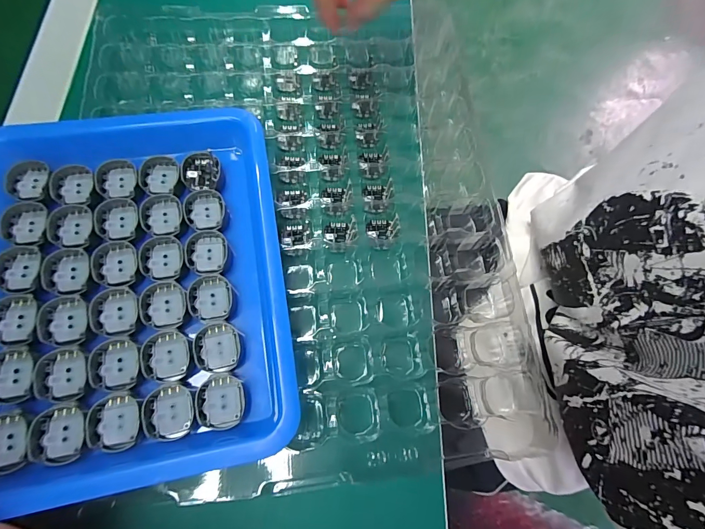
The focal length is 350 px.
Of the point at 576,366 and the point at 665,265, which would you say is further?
the point at 576,366

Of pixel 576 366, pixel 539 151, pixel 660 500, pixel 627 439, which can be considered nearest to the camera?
pixel 660 500

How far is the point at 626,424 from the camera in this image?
9.16 inches

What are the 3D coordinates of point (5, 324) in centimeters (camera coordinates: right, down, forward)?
(-19.2, 3.3, 19.7)

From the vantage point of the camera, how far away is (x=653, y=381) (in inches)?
9.62

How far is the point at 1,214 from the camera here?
0.215 m

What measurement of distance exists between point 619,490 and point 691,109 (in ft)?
0.796

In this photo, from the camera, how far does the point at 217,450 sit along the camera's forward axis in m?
0.174

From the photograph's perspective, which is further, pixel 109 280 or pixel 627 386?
pixel 627 386

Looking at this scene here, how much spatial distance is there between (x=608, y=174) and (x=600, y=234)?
48 millimetres

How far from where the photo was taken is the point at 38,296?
0.670ft

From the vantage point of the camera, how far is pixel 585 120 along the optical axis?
1.233 meters

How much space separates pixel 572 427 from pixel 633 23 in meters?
1.748

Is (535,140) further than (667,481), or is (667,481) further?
(535,140)

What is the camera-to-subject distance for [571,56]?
131.8cm

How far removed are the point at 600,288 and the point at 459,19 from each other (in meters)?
1.655

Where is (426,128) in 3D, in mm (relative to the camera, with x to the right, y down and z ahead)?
(63, -115, 299)

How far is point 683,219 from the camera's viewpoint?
22.1 cm

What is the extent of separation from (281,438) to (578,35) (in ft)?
5.772

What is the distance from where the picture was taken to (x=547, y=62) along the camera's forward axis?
51.39 inches

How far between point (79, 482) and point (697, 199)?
1.203 ft

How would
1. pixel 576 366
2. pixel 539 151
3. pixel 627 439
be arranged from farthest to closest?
pixel 539 151 > pixel 576 366 > pixel 627 439

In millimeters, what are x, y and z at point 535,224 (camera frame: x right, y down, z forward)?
(183, -40, 354)
